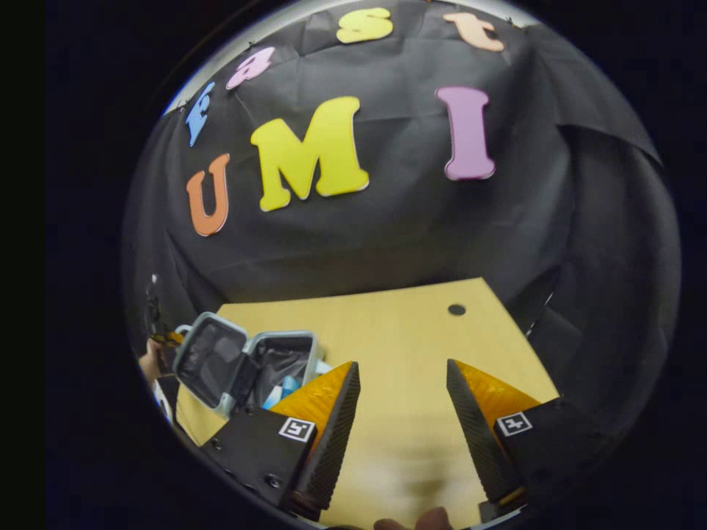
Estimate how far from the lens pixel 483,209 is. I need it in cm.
It's roughly 55 centimeters from the lens.
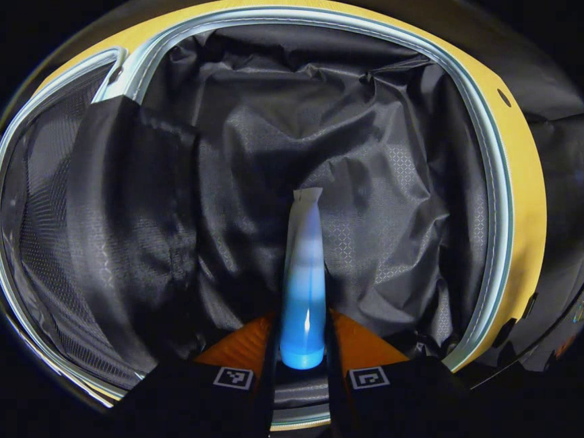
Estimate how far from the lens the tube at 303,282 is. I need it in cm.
It's roughly 11 centimeters from the lens.
